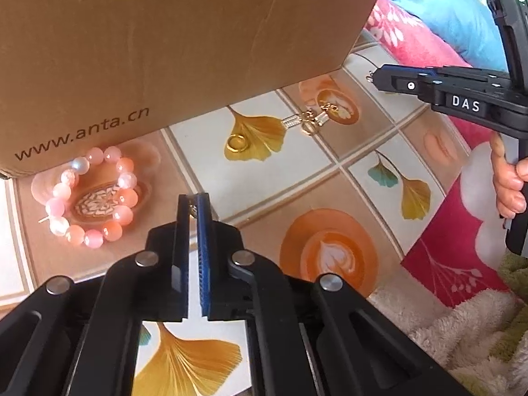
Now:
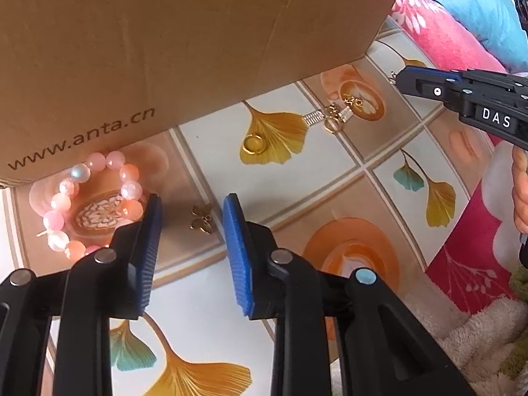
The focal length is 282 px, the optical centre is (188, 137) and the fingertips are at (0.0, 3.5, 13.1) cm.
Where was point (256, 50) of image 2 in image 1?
[240, 58]
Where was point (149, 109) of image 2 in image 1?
[144, 108]
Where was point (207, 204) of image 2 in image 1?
[195, 194]
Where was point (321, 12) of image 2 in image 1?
[298, 25]
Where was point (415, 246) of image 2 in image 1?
[391, 237]
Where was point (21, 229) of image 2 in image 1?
[22, 217]
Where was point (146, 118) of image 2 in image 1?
[141, 116]
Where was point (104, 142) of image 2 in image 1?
[102, 137]
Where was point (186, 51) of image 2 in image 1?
[180, 57]
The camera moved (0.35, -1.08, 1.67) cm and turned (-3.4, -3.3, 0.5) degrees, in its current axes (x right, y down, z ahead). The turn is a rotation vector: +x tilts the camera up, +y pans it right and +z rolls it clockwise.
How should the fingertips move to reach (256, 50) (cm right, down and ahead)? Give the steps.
In image 1: (240, 58)
Lens distortion: too large to triangulate
Depth ≈ 13.5 cm
Right of the camera ≈ 3.5 cm
Down from the camera ≈ -4.4 cm
From the fingertips = (right, down, depth) − fingertips = (3.5, -4.4, 13.5) − (0.0, 3.5, 13.1) = (3.5, -7.9, 0.4) cm
Would closing now pinch that exact spot? no
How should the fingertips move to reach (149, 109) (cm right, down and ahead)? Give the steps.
In image 1: (144, 108)
Lens distortion: small
Corrected for the turn = (144, 108) rotated by (3.4, 3.3, -0.5) degrees = (160, 92)
Disparity in y = 92 − 109 = -17 px
Pixels from centre = 92 − 137 = -45 px
Depth = (focal length × move down − pixels from centre × move ahead) / disparity = (282 × (-1.08) − (-45) × 1.67) / (-17) = (-304.56 − (-75.15)) / (-17) = -229.41 / (-17) = 13.5 cm
Right of the camera = (x − centre x) × depth / focal length = (149 − 188) × 13.5 / 282 = -1.9 cm
Down from the camera = (y − centre y) × depth / focal length = (109 − 137) × 13.5 / 282 = -1.3 cm
From the fingertips = (right, down, depth) − fingertips = (-1.9, -1.3, 13.5) − (0.0, 3.5, 13.1) = (-1.9, -4.8, 0.4) cm
Would closing now pinch that exact spot? no
